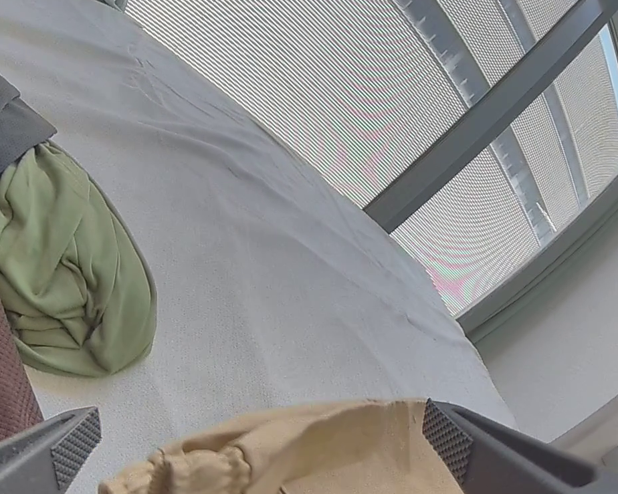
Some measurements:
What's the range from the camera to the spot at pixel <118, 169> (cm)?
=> 28.3 cm.
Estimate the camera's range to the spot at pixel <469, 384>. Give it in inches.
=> 31.8 in.
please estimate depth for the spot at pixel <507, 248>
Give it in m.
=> 1.817 m.
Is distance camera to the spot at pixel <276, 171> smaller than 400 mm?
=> No.
